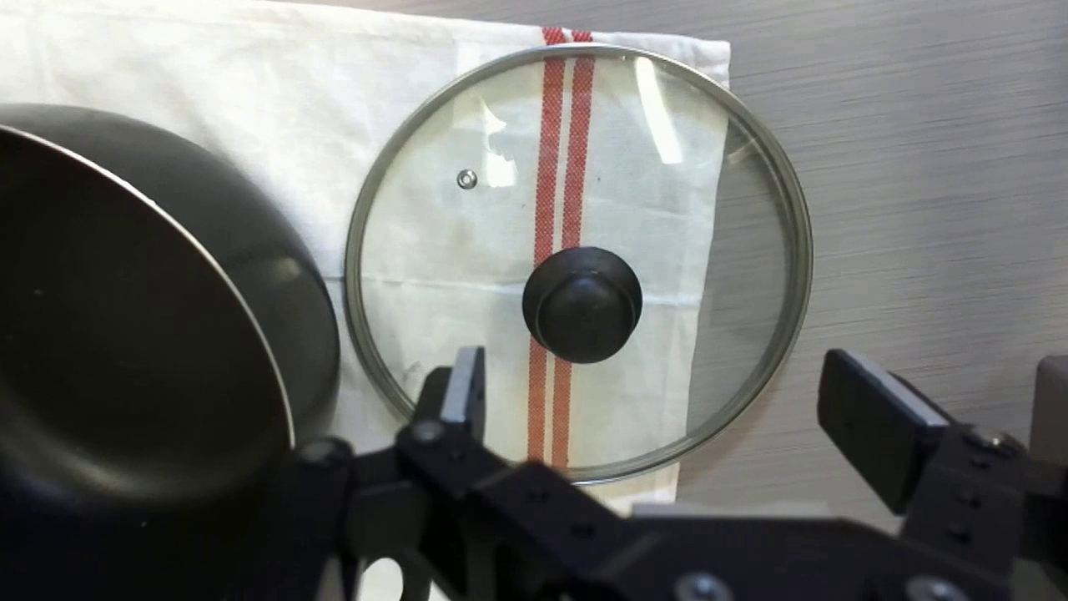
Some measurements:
Q1. Quick one: is the dark knob under 3 inches wide?
A1. Yes.

Q2. Depth reading at the dark knob, in inches? Digits only.
A2. 10.6

